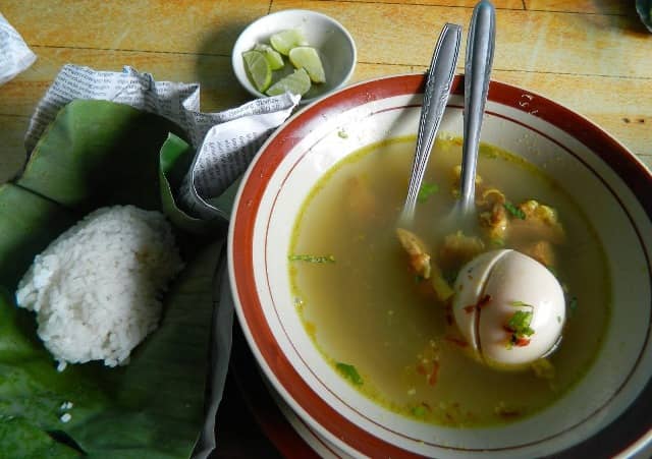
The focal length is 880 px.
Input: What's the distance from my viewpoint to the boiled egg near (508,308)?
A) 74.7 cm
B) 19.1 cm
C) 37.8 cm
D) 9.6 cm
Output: C
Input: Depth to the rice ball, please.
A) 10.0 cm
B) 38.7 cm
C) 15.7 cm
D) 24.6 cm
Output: B
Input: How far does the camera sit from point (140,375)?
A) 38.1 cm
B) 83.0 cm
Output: A
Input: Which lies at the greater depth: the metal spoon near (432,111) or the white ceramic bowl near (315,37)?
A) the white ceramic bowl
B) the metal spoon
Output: A
